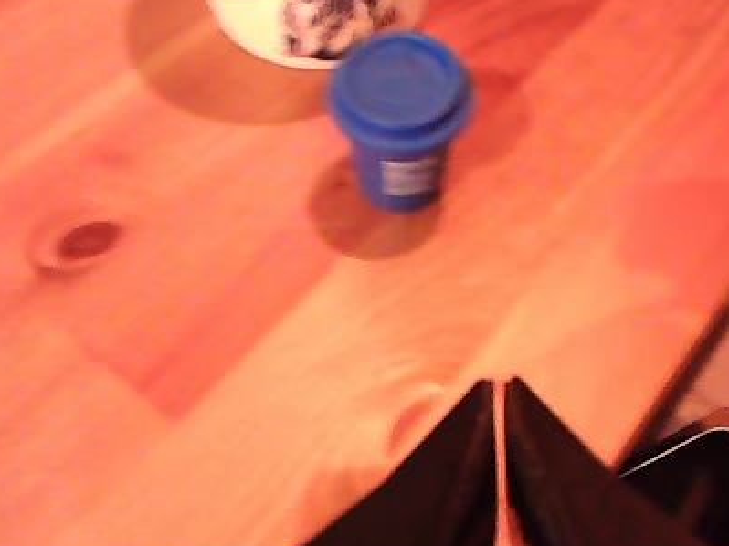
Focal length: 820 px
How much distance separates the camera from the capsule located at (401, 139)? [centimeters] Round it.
The capsule located at (401, 139) appears at a camera distance of 20 centimeters.
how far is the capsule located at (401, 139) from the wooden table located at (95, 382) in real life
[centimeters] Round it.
The real-world distance between the wooden table located at (95, 382) and the capsule located at (401, 139) is approximately 9 centimeters.
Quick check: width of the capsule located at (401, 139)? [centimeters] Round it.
The capsule located at (401, 139) is approximately 3 centimeters in width.
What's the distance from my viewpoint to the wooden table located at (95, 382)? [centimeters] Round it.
The distance between the lens and the wooden table located at (95, 382) is 20 centimeters.
